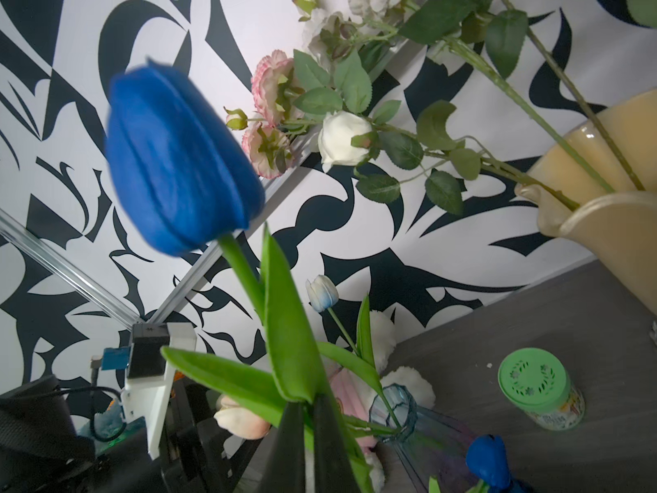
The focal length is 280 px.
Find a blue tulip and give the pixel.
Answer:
(182, 157)

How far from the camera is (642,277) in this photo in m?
0.223

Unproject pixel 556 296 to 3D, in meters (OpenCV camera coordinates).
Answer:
(0.335, 0.068, 0.413)

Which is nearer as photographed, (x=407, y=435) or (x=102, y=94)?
(x=407, y=435)

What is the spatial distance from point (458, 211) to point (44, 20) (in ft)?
2.195

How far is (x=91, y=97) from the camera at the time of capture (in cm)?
48.0

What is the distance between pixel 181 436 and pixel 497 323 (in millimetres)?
457

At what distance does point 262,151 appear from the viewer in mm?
379

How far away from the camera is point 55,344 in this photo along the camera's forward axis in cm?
66.0

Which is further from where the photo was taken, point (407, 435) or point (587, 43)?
point (587, 43)

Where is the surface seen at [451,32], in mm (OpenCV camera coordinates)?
(112, -183, 257)

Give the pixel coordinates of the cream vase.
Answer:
(646, 256)

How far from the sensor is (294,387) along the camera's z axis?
8.8cm

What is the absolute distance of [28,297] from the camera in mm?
671

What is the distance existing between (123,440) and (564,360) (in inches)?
19.14

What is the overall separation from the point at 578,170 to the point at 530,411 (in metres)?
0.239

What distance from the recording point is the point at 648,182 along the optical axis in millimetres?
240

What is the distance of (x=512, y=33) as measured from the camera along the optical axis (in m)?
0.235

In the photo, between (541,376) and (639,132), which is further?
(541,376)
